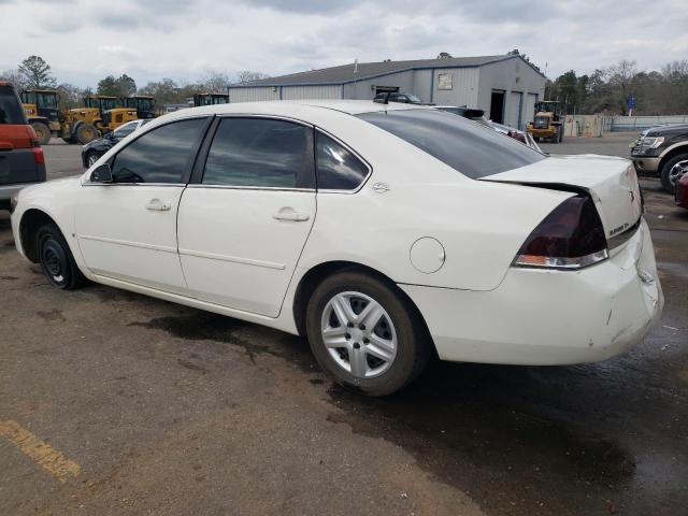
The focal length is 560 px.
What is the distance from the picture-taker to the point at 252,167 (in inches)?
133

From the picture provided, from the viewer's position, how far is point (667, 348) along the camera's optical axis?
12.2 ft

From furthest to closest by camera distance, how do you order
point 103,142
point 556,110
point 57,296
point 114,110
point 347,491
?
point 556,110 → point 114,110 → point 103,142 → point 57,296 → point 347,491

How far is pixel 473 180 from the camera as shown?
269 centimetres

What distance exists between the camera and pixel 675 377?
3.32 metres

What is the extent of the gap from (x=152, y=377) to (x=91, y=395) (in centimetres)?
34

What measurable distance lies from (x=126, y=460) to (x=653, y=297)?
264 cm

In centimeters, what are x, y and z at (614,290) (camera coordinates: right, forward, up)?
(117, 241, -14)

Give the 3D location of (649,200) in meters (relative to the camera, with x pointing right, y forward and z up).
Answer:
(5.90, 10.71, 1.11)

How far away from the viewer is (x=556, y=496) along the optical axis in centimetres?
229

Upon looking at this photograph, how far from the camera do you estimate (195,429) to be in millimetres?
2791

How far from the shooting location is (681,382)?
3.27m

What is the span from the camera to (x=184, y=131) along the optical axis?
3791 mm

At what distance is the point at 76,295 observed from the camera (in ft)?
15.8

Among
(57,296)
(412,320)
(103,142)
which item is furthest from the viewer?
(103,142)

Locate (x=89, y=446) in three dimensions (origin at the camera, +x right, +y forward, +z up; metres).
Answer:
(-1.21, 2.65, -0.90)

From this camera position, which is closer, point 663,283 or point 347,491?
point 347,491

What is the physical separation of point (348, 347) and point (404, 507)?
3.15ft

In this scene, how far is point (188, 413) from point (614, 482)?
2062 mm

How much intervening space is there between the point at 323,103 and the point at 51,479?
2.47 meters

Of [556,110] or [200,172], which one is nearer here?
[200,172]

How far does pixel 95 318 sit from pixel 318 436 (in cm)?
243

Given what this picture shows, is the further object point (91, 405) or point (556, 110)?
point (556, 110)
